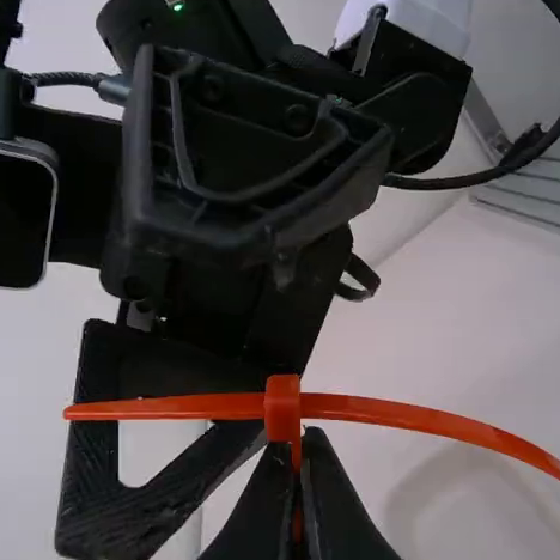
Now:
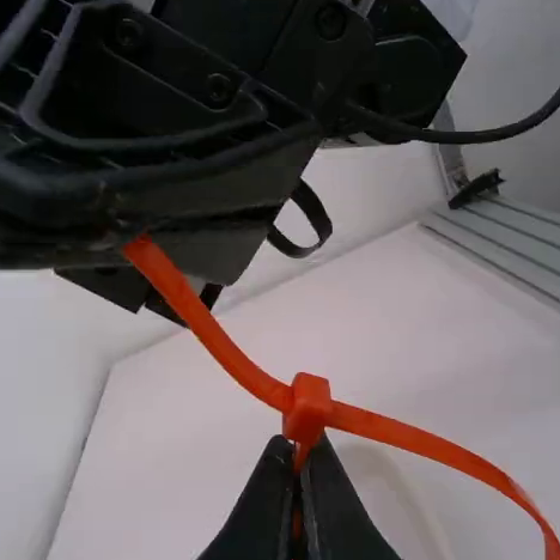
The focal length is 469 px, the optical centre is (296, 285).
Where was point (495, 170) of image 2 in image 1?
[536, 125]
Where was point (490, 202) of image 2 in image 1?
[538, 160]
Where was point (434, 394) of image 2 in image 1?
[530, 375]
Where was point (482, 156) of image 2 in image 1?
[519, 114]
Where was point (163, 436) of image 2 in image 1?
hidden
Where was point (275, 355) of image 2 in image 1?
[360, 366]
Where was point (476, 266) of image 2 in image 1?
[541, 230]
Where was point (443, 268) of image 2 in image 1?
[507, 240]
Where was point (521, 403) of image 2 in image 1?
out of view
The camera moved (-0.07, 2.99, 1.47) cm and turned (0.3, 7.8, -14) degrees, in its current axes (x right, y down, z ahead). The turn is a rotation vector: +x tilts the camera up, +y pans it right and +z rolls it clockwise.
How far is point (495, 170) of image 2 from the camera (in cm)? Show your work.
In image 1: (536, 125)
Lens distortion: small
Corrected for the turn = (536, 125) rotated by (-0.3, -7.8, 14) degrees = (489, 189)
Parallax in y = 189 − 170 = 19 px
Pixels from centre = 189 − 285 = -96 px
Depth = (focal length × move down − pixels from centre × move ahead) ÷ parallax = (469 × 2.99 − (-96) × 1.47) ÷ 19 = (1402.31 − (-141.12)) ÷ 19 = 1543.43 ÷ 19 = 81.2 cm
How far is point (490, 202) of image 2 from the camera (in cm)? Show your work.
In image 1: (538, 160)
Lens distortion: small
Corrected for the turn = (538, 160) rotated by (-0.3, -7.8, 14) degrees = (483, 221)
Parallax in y = 221 − 202 = 19 px
Pixels from centre = 221 − 285 = -64 px
Depth = (focal length × move down − pixels from centre × move ahead) ÷ parallax = (469 × 2.99 − (-64) × 1.47) ÷ 19 = (1402.31 − (-94.08)) ÷ 19 = 1496.39 ÷ 19 = 78.8 cm
